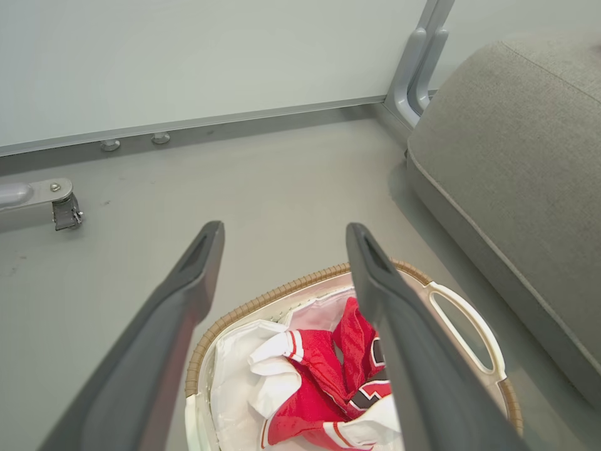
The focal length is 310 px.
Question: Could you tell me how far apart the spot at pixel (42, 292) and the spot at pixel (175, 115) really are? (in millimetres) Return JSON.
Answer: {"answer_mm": 377}

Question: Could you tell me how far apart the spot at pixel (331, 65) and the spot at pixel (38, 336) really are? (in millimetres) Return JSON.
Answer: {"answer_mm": 697}

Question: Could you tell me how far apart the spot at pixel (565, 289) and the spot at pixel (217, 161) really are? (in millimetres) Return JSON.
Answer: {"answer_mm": 608}

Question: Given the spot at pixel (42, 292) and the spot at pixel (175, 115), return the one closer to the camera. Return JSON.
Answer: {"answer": "spot at pixel (42, 292)"}

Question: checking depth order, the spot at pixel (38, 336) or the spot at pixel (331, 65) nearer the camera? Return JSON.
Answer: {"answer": "spot at pixel (38, 336)"}

